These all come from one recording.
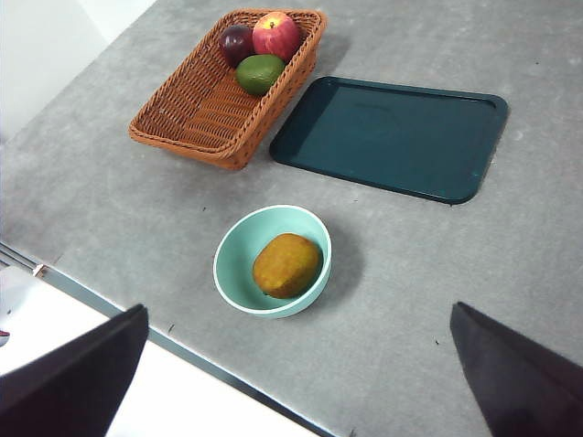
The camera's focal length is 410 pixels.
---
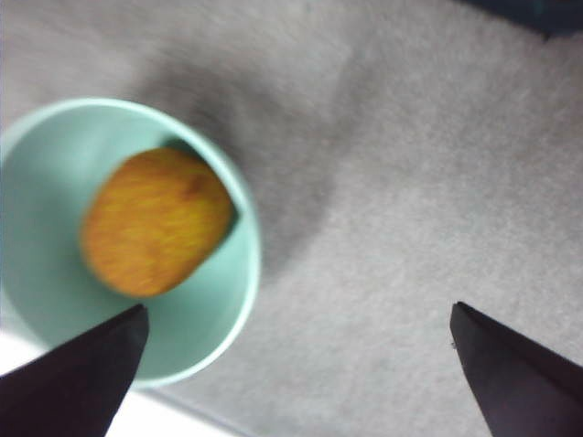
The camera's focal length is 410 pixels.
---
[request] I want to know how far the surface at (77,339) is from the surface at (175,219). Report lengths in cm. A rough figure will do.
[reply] 8 centimetres.
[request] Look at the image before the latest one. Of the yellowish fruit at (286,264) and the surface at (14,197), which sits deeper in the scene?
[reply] The surface at (14,197).
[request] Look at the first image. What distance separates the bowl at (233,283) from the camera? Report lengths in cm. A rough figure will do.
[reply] 42 centimetres.
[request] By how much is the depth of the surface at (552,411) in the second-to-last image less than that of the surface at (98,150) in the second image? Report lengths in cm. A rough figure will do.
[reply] 11 centimetres.
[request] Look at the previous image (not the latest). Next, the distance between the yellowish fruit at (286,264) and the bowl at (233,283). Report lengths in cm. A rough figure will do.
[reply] 6 centimetres.
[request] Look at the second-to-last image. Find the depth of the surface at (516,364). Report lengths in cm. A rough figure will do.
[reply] 9 centimetres.
